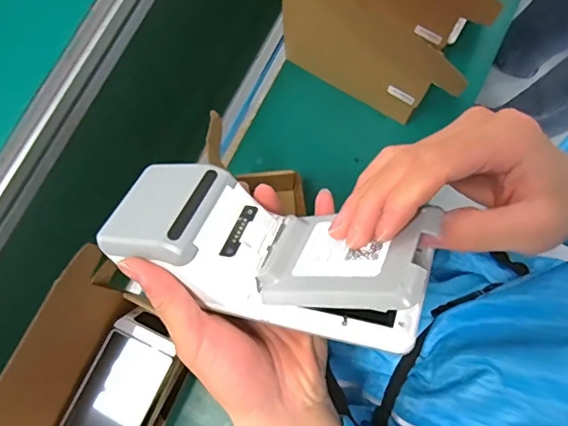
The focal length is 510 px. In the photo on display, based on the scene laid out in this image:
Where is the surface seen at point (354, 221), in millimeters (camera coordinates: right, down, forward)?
(41, 5, 293)

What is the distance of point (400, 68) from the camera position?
0.647 metres

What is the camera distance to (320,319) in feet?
0.988

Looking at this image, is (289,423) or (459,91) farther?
(459,91)

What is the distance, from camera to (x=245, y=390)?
1.010 ft

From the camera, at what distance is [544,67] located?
4.915ft

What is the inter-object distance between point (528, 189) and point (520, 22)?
131.1 centimetres

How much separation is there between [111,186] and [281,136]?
447mm

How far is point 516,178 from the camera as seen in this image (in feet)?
0.913

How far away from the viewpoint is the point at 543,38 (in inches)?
54.22

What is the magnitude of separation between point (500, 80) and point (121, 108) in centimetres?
124.4

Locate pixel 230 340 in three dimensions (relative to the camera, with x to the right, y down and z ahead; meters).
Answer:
(-0.033, 0.078, 0.312)

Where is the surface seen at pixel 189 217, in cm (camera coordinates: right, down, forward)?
(-5.9, 0.3, 31.4)

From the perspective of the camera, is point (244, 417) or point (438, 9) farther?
point (438, 9)

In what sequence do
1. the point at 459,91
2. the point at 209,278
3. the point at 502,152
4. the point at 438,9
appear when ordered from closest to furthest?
the point at 502,152 → the point at 209,278 → the point at 459,91 → the point at 438,9

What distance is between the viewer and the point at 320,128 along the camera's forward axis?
0.817 m

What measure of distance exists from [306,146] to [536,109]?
0.738 meters

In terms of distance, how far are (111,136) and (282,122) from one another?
405mm

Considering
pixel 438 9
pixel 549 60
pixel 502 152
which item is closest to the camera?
pixel 502 152

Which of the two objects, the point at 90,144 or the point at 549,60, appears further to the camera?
the point at 549,60

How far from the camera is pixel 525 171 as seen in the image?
0.274 m

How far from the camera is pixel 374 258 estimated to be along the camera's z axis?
0.284 metres

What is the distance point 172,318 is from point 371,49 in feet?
1.520
